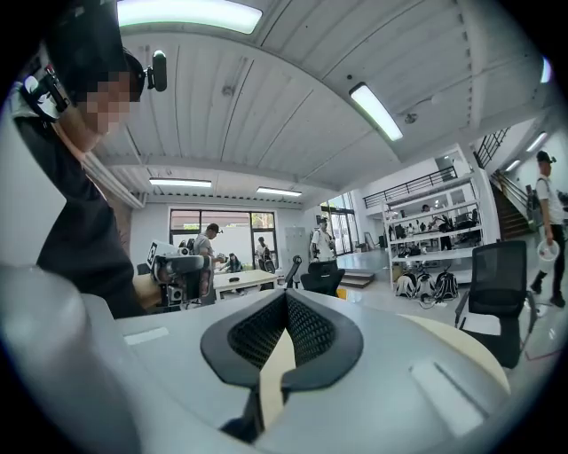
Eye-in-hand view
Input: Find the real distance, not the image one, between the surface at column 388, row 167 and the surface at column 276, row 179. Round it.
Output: 2.7 metres
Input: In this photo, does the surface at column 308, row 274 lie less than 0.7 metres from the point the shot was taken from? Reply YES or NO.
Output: NO
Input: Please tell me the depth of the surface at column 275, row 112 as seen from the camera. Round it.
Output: 1.4 metres
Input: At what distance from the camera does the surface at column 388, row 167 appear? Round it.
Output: 2.6 metres
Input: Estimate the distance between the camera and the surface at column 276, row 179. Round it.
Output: 2.8 metres
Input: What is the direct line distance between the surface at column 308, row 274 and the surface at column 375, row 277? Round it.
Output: 2.8 metres
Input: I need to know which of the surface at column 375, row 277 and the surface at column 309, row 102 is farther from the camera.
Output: the surface at column 375, row 277
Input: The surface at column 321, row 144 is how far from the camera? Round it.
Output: 2.1 metres
